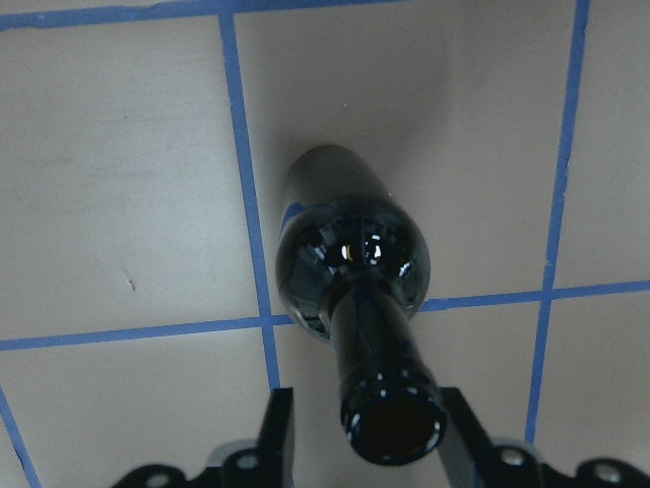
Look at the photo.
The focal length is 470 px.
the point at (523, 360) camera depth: 16.8 inches
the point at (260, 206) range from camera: 14.1 inches
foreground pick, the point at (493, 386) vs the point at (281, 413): the point at (281, 413)
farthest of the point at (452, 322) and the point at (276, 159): the point at (452, 322)
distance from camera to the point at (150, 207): 13.9 inches
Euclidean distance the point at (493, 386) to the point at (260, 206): 10.7 inches
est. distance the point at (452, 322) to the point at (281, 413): 11.6 inches
